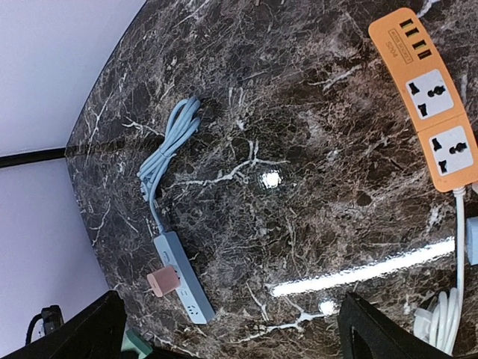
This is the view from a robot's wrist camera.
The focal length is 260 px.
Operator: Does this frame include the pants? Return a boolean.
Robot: false
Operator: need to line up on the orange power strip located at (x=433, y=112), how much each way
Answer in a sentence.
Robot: In the plane at right angles to the fingers, the tool must move to align with the orange power strip located at (x=433, y=112) by 16.3 cm to the right and 6.8 cm up.
